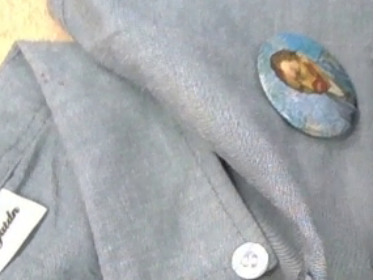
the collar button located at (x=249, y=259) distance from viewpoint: 0.180 m.
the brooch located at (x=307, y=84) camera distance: 0.207 m.
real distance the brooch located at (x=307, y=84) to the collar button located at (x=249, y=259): 0.070 m.
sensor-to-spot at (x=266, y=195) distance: 0.187 m.
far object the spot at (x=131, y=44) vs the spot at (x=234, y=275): The spot at (x=131, y=44).
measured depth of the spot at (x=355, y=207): 0.194 m.
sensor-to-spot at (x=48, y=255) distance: 0.204 m.
